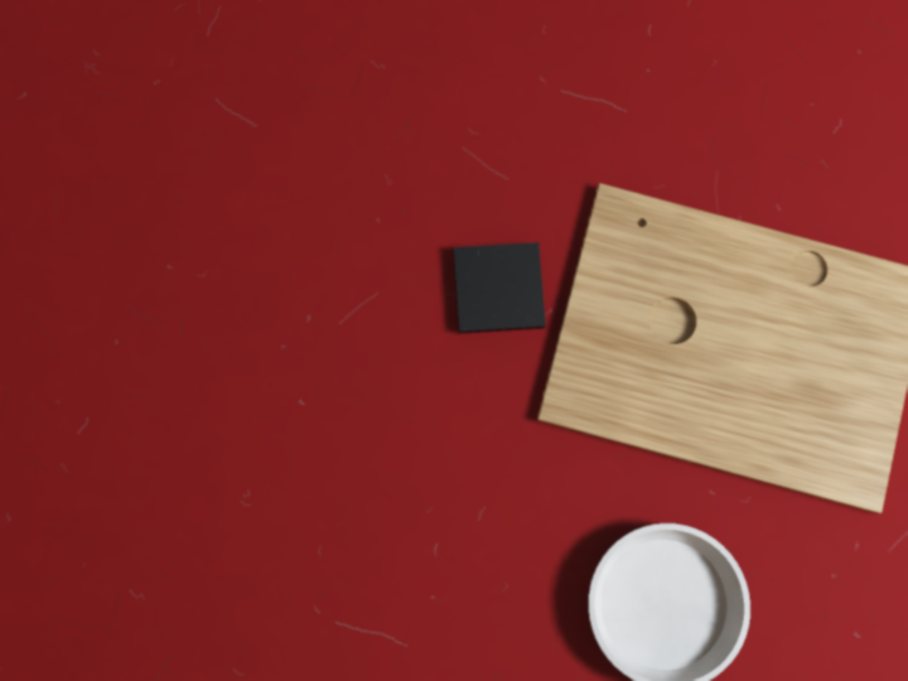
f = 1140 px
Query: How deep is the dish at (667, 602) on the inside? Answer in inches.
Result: ~0.6 inches
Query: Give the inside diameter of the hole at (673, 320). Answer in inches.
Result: ~1.1 inches
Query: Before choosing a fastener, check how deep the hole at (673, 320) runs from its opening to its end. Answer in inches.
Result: ~0.3 inches
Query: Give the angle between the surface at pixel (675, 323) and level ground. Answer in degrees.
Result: ~0 degrees
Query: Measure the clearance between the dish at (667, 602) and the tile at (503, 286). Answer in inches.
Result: ~5.0 inches
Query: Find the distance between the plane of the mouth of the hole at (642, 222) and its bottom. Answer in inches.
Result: ~0.2 inches
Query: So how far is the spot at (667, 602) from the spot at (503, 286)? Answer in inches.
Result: ~7.9 inches
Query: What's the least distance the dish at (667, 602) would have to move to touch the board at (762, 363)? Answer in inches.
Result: ~1.5 inches
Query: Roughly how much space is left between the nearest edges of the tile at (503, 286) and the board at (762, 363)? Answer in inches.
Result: ~0.4 inches
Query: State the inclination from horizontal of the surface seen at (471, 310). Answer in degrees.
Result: ~0 degrees
